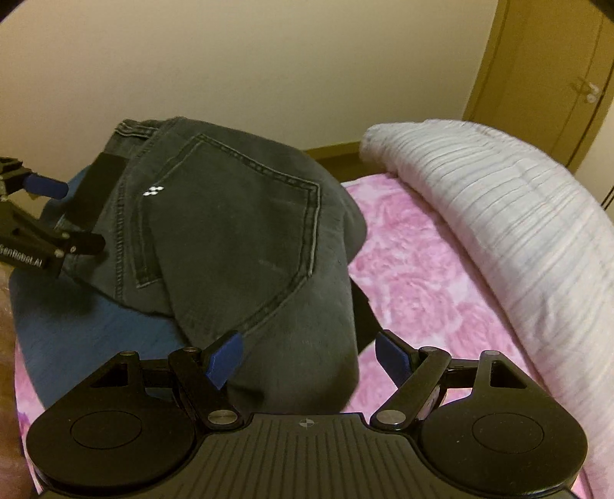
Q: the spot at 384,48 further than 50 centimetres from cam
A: Yes
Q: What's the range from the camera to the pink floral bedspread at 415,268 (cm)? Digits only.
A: 46.0
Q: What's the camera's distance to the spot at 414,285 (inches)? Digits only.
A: 17.5
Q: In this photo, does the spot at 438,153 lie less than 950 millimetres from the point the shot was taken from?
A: Yes
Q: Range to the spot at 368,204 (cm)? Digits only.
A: 52.1
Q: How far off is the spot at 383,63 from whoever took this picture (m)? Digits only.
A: 1.181
